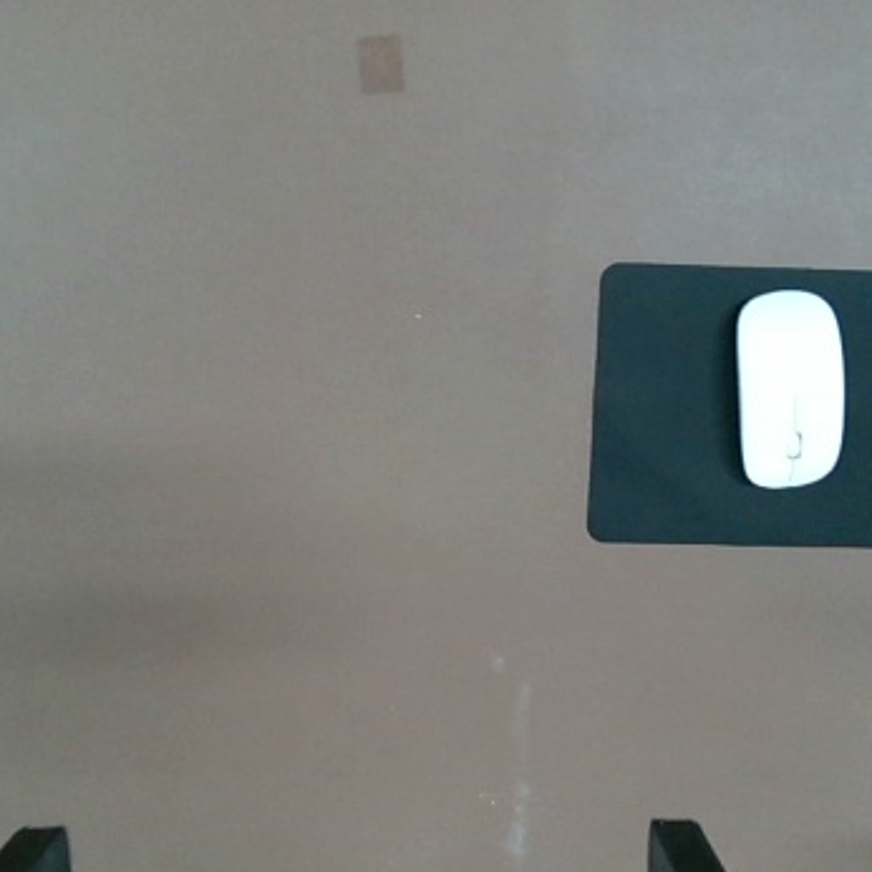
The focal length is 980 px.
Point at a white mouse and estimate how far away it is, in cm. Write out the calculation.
Pixel: (790, 349)
Edges: (787, 290), (795, 484)
Size in pixels = sqrt((795 - 787)^2 + (484 - 290)^2) = 194 px
Real size ≈ 11.0 cm
Depth = focal length * real size / size in pixels = 980 * 11.0 / 194 = 55.6 cm
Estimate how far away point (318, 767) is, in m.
0.607
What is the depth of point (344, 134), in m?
0.536
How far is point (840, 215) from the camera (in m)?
0.549
